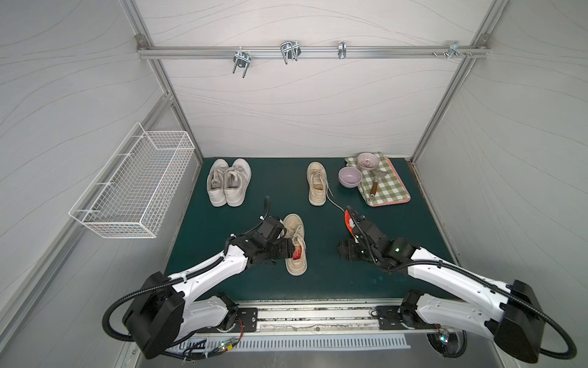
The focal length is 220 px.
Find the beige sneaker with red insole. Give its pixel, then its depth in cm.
(316, 171), 107.9 cm
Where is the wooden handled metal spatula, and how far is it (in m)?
(378, 174), 1.136 m
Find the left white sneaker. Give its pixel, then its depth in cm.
(215, 183), 104.0 cm
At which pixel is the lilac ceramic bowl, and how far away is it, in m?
(349, 177), 1.125 m
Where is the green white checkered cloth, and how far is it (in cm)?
(385, 189), 110.2 cm
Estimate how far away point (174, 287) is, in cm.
43.6
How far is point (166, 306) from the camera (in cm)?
41.2
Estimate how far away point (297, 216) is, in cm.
96.0
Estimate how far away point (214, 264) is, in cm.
50.3
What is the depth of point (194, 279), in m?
0.467
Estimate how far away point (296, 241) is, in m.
0.850
